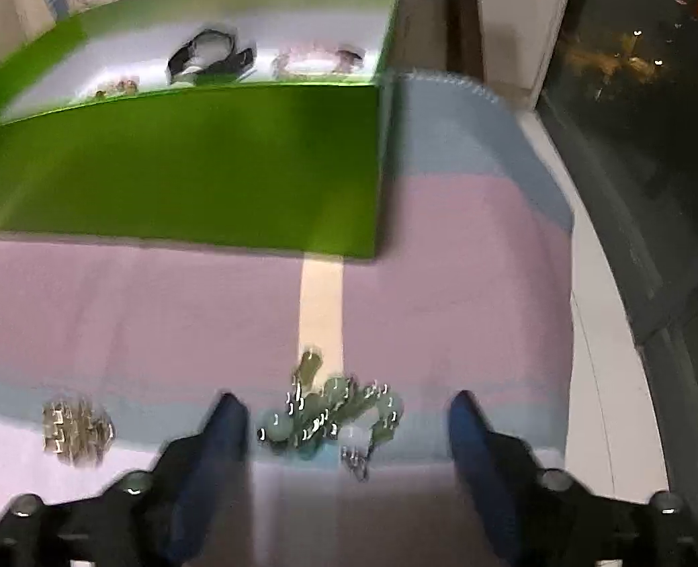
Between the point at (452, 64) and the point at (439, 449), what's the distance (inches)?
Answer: 38.9 inches
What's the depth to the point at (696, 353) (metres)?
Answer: 0.466 metres
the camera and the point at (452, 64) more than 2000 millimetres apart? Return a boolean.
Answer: False
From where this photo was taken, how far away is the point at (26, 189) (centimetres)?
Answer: 14.1 centimetres
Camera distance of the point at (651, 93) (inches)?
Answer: 22.7 inches
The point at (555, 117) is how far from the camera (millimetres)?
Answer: 951 millimetres
